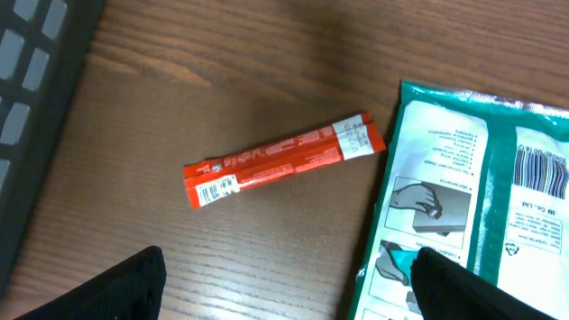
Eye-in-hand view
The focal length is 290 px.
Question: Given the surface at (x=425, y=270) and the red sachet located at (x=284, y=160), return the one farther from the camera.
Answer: red sachet located at (x=284, y=160)

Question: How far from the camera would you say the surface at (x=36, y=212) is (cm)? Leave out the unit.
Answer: 23

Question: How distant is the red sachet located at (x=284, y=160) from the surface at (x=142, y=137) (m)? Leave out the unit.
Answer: 0.12

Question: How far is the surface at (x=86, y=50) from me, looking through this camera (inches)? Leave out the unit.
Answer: 9

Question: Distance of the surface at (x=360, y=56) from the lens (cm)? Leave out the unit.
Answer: 25

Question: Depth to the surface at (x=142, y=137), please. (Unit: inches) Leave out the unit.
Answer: 9

